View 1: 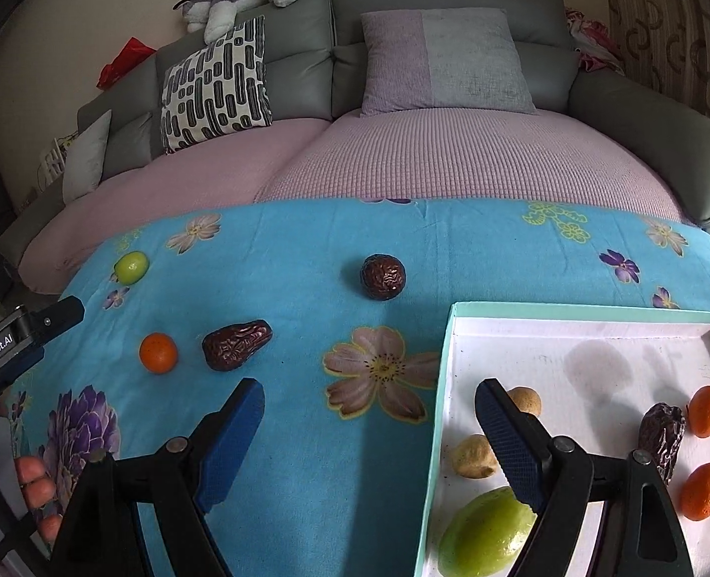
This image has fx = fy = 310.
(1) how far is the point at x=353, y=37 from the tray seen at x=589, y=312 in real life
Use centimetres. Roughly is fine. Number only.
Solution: 98
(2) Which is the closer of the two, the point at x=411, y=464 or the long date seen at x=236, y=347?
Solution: point at x=411, y=464
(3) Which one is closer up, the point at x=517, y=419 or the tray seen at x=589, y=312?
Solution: point at x=517, y=419
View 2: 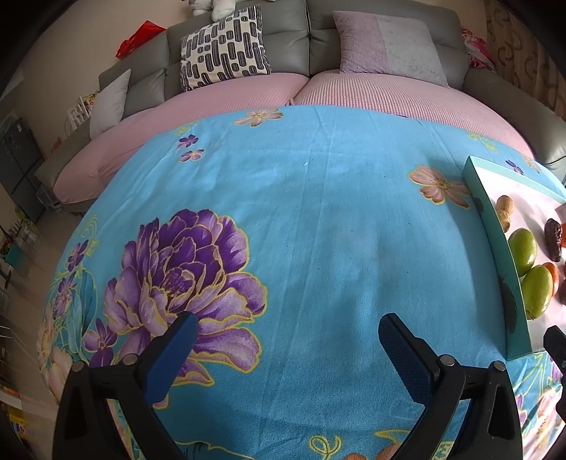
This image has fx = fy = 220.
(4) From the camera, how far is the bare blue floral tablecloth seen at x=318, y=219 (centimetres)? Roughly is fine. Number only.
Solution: 19
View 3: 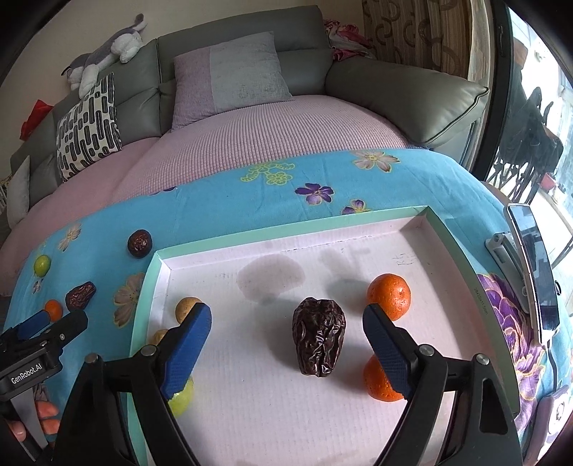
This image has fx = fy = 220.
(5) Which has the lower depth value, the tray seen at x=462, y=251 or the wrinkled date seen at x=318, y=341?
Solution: wrinkled date
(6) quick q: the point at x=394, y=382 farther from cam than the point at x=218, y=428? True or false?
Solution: False.
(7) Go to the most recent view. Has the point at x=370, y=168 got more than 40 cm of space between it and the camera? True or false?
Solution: False.
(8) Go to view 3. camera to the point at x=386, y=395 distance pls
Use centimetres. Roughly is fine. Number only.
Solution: 10
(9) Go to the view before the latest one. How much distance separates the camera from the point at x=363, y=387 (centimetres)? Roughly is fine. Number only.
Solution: 11
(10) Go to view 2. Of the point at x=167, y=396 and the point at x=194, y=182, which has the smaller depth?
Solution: point at x=167, y=396
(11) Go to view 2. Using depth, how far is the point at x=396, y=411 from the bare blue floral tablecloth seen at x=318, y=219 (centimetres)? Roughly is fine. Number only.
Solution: 16
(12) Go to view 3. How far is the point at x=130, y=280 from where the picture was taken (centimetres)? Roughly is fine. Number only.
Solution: 22
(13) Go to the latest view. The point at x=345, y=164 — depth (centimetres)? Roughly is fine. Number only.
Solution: 31
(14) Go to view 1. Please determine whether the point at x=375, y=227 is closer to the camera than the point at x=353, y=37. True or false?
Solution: True.
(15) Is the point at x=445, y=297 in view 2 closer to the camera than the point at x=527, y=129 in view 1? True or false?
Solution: True.
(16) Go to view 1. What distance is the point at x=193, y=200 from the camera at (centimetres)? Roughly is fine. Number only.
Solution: 48
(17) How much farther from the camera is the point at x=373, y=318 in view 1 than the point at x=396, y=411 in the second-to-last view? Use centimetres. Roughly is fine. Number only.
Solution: 13
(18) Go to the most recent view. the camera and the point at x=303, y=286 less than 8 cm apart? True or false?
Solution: False.
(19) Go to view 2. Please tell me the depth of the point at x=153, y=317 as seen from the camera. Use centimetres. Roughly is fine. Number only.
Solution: 15
